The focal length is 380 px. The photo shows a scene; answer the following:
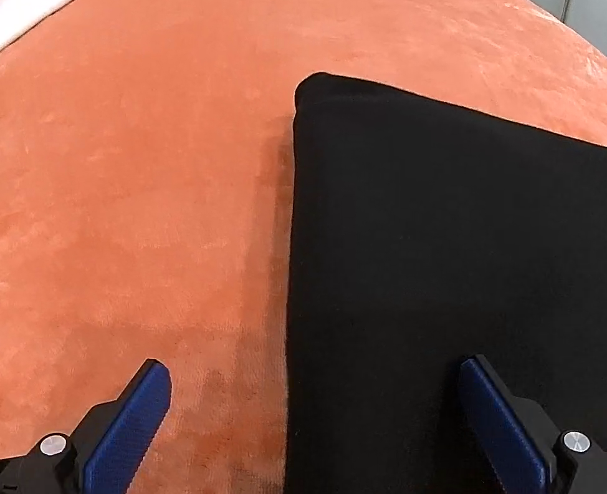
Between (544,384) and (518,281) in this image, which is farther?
(518,281)

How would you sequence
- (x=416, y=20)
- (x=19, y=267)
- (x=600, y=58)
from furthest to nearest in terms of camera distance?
(x=600, y=58) > (x=416, y=20) > (x=19, y=267)

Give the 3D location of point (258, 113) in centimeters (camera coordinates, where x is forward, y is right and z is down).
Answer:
(26.8, -3.3, -9.7)

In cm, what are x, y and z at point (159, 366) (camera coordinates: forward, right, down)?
(10.9, -4.4, 3.6)

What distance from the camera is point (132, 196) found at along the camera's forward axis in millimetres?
208

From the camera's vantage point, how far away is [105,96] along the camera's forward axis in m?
0.28

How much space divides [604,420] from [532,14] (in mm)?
912

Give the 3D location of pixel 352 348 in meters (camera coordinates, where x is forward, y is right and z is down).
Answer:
(0.127, 0.016, 0.034)

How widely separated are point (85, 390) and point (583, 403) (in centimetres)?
20.1

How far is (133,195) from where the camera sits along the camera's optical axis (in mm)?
209

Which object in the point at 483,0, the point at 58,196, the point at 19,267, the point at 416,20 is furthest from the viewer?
the point at 483,0

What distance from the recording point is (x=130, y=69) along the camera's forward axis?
31.9 cm

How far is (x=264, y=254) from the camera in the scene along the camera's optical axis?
0.19m

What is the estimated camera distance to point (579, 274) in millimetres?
147

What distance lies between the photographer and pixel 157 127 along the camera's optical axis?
25.3 cm

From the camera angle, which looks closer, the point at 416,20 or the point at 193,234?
the point at 193,234

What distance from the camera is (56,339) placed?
0.15 meters

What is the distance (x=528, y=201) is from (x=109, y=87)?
0.34m

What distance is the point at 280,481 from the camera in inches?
4.71

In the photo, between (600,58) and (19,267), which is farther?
(600,58)

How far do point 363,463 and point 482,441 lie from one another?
0.04 m

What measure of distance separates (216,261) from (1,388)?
0.12 m

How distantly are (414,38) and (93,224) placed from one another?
1.290ft
